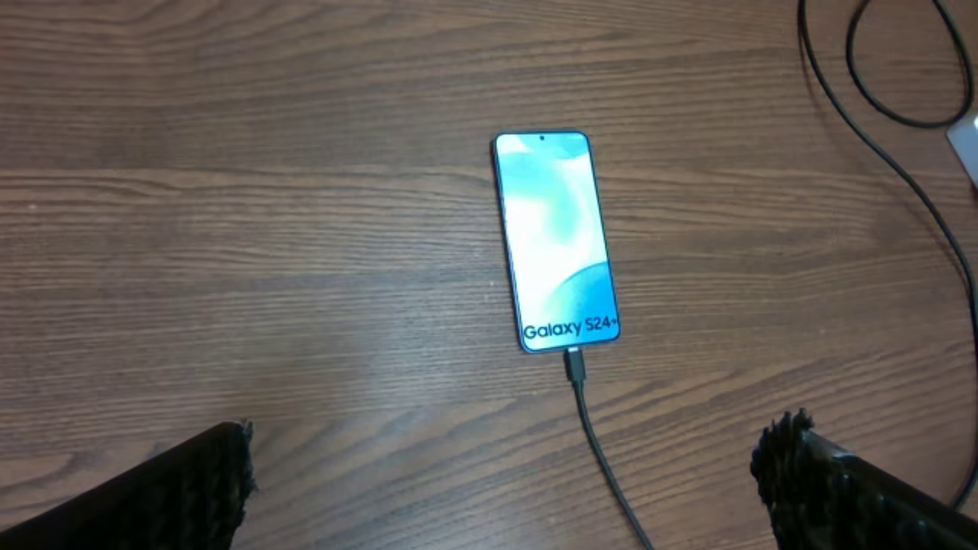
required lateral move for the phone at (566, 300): Right.
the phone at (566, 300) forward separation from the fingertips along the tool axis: 23.6 cm.
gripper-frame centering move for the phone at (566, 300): 5.4 cm to the right / 9.7 cm down.
